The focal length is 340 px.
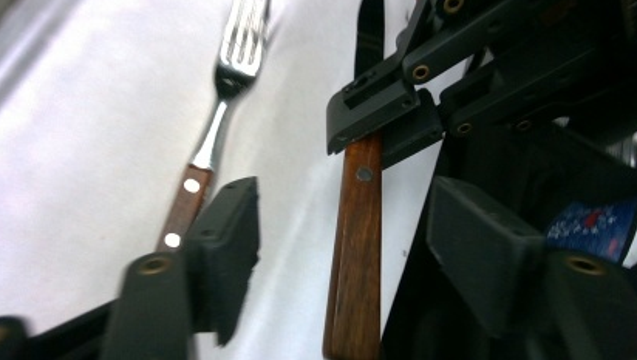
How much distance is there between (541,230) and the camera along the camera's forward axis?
0.23 m

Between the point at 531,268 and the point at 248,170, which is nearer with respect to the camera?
the point at 531,268

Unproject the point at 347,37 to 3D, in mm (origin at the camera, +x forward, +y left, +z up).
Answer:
(206, -18, 88)

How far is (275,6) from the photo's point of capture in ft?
0.67

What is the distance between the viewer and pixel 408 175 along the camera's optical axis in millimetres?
189

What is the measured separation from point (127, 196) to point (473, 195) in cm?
15.6

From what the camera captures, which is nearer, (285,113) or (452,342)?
(285,113)

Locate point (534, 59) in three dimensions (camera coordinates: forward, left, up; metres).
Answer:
(0.114, -0.074, 0.041)

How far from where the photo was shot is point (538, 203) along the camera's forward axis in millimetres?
248

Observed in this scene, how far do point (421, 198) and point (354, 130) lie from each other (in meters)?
0.08

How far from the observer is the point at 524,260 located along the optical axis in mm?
66

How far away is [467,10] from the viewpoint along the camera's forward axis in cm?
9.9

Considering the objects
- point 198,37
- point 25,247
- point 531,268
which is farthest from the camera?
point 198,37

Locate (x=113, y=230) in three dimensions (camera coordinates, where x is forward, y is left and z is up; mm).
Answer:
(160, 98, -24)

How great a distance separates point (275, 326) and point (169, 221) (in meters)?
0.07

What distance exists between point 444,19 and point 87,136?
0.564 ft

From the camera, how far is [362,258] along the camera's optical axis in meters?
0.10

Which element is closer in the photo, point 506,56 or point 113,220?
point 506,56

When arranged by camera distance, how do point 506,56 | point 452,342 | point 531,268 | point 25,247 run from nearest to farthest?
1. point 531,268
2. point 506,56
3. point 25,247
4. point 452,342

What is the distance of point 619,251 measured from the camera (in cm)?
19.5

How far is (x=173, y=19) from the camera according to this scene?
0.628 ft

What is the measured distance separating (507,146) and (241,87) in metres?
0.20

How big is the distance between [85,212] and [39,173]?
3.0cm
